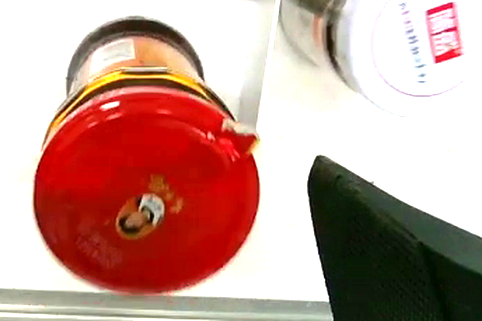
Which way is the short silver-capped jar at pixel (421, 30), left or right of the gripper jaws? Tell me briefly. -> My answer: right.
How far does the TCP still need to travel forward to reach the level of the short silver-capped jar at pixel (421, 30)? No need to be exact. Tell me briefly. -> 6 centimeters ahead.
